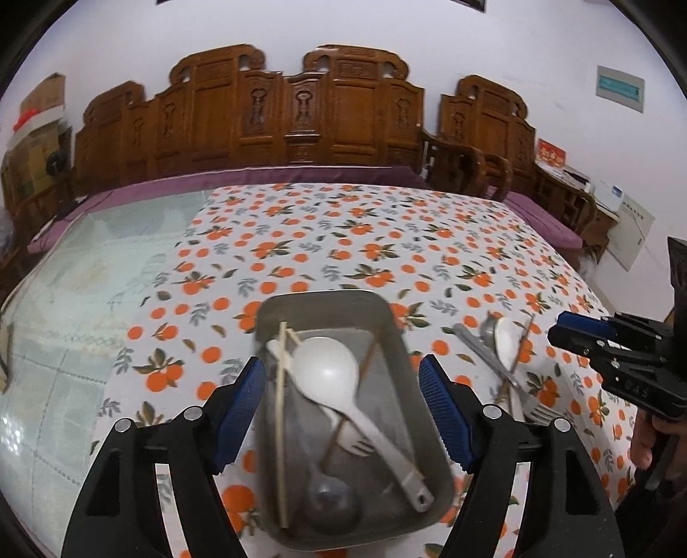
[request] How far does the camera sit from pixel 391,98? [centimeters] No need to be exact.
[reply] 103 centimeters.
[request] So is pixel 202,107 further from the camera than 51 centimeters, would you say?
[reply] Yes.
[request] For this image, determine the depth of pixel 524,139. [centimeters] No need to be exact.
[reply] 114 centimeters.
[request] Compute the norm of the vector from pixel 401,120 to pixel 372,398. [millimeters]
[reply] 1313 millimeters.
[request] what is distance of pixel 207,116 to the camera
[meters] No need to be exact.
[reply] 0.96 meters.
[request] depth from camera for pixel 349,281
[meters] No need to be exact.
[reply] 0.35 meters.
